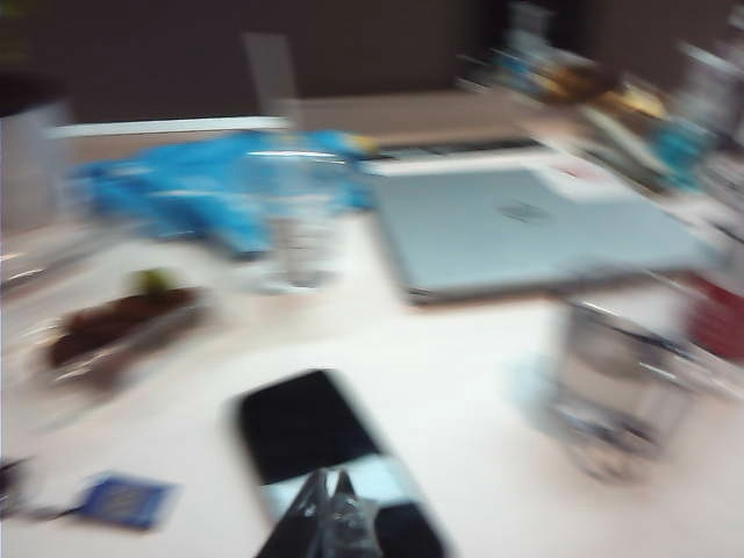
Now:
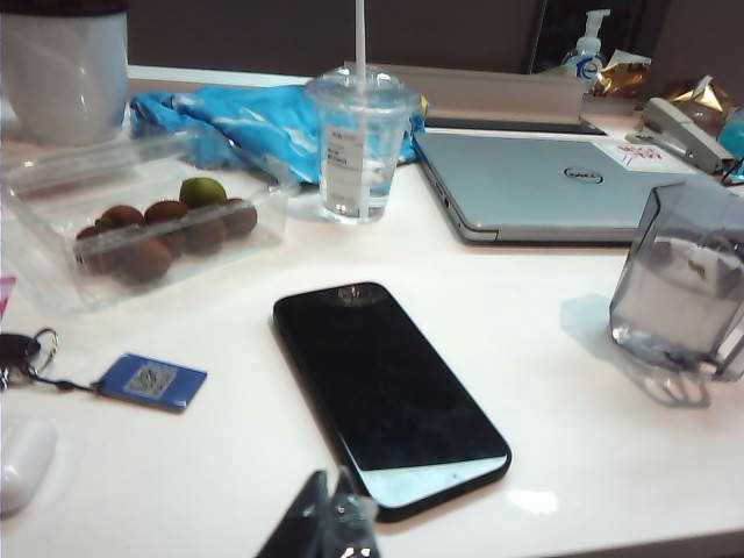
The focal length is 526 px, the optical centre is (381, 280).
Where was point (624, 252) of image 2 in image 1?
[564, 297]
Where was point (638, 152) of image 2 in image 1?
[584, 177]
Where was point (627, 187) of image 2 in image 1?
[568, 224]
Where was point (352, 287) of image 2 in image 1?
[301, 381]
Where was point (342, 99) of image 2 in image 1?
[276, 191]
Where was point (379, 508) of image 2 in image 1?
out of view
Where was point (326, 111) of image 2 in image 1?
[262, 201]
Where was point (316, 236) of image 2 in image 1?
[268, 313]
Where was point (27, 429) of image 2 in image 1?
out of view
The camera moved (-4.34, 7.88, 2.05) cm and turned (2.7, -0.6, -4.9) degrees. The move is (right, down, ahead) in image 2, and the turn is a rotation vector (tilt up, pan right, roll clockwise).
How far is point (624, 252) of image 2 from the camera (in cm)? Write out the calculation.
Match in image 1: (564, 297)
Lens distortion: small
With the camera's turn undone = (564, 297) rotated by (-2.7, 0.6, 4.9) degrees = (568, 338)
Disparity in y = 338 - 252 = 86 px
Pixels from centre = 338 - 280 = 58 px
Depth = (focal length * move down - pixels from centre * move ahead) / disparity = (526 * 7.88 - 58 * 2.05) / 86 = (4144.88 - 118.9) / 86 = 4025.98 / 86 = 46.8 cm
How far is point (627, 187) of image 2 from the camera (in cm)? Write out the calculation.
Match in image 1: (568, 224)
Lens distortion: small
With the camera's turn undone = (568, 224) rotated by (-2.7, 0.6, 4.9) degrees = (577, 265)
Disparity in y = 265 - 187 = 78 px
Pixels from centre = 265 - 280 = -15 px
Depth = (focal length * move down - pixels from centre * move ahead) / disparity = (526 * 7.88 - (-15) * 2.05) / 78 = (4144.88 - (-30.75)) / 78 = 4175.63 / 78 = 53.5 cm
